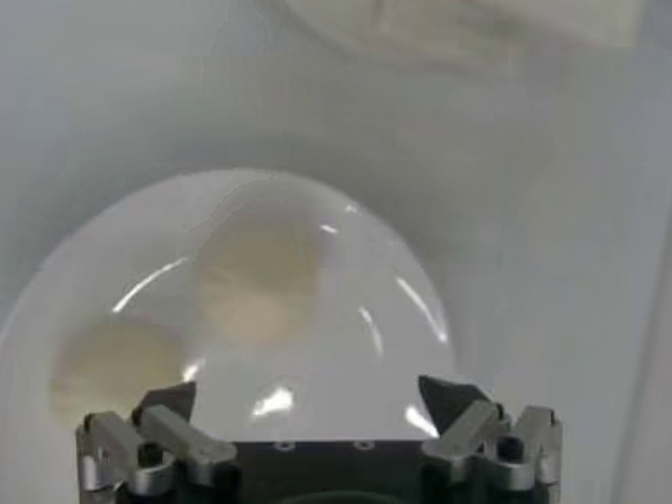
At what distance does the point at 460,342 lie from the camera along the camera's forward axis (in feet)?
1.42

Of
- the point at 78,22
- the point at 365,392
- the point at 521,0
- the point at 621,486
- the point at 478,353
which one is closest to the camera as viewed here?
the point at 521,0

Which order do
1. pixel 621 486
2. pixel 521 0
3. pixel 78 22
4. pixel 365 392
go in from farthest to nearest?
pixel 621 486, pixel 365 392, pixel 78 22, pixel 521 0

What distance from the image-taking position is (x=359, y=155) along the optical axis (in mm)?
397

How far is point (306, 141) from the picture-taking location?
15.03 inches

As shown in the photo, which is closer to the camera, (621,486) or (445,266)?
(445,266)

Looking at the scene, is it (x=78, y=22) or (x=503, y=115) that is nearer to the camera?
(x=78, y=22)

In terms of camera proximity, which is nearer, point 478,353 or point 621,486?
point 478,353

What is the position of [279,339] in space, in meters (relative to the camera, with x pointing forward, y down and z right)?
(0.374, 0.060, -0.040)

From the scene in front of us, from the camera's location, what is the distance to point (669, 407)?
48.2 cm

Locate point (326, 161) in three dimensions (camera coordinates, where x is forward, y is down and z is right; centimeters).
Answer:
(38.8, -6.3, -0.8)

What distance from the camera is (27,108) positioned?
315 mm

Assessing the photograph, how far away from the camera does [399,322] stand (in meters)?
0.40

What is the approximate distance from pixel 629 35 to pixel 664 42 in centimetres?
32.7

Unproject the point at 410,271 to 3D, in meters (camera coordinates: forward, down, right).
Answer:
(0.388, 0.014, 0.051)

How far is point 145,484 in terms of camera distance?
13.4 centimetres

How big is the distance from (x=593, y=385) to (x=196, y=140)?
38.5 cm

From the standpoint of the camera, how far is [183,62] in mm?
349

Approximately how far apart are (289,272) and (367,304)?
0.205ft

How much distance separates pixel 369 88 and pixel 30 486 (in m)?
0.34

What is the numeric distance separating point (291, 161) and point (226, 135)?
0.05m

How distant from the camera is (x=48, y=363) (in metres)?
0.31

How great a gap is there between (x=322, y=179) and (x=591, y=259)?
24.6cm
